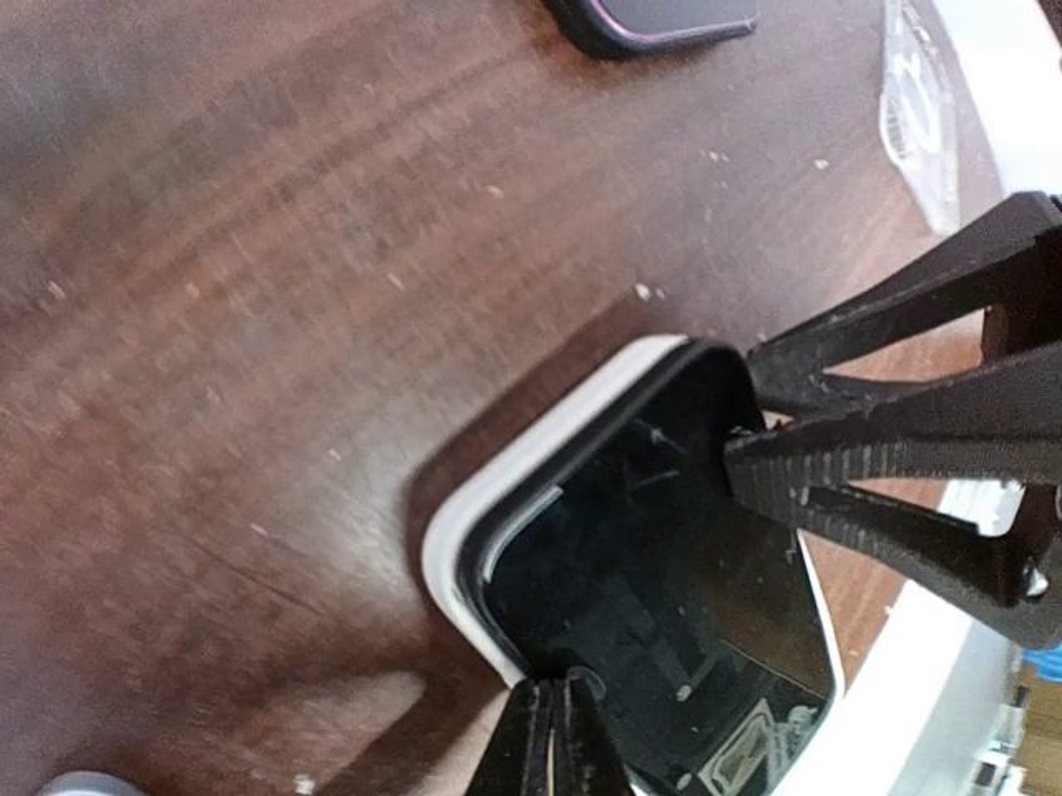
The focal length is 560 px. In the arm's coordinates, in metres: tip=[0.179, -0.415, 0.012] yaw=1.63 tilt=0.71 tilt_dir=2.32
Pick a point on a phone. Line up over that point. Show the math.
Phone: pixel (599, 554)
Spot straight below the gripper: (516, 679)
Gap right in the picture ≈ 0.008 m
Gap up in the picture ≈ 0.029 m
Picture right, in the arm's axes = (cos(yaw), sin(yaw)) = (cos(1.63), sin(1.63)) = (-0.059, 0.998)
Picture up, in the arm's axes = (-sin(yaw), cos(yaw)) = (-0.998, -0.059)
Move = gap right × picture right + gap up × picture up = 0.008 × (-0.059, 0.998) + 0.029 × (-0.998, -0.059) = (-0.029, 0.006) m
Target = tip + move = (0.179, -0.415) + (-0.029, 0.006) = (0.150, -0.409) m
Length of the move = √((-0.029)² + 0.006²) = 0.030 m
Lined up before moving (within 0.02 m)? 0.030 ≥ 0.02, so no
